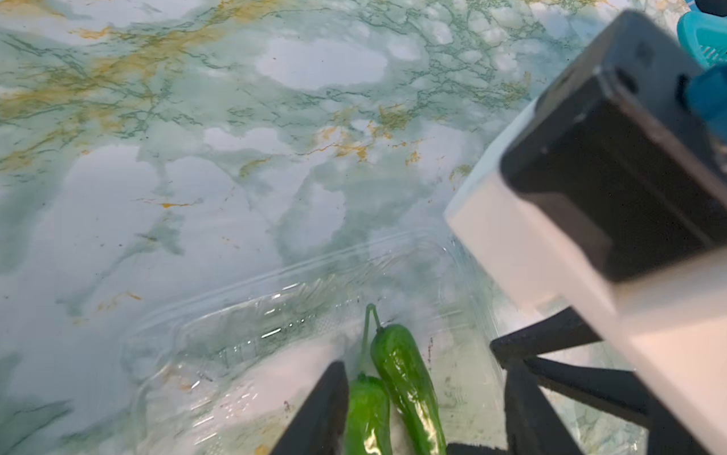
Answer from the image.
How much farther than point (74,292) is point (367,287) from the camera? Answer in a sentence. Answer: My estimate is 35 mm.
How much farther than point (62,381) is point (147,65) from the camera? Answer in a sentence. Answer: My estimate is 36 mm.
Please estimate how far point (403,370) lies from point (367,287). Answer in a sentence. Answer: That's roughly 44 mm.
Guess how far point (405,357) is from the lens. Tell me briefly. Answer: Estimated at 198 mm.
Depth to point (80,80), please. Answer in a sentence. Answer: It's 203 mm away.
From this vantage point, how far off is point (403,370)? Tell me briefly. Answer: Around 197 mm.
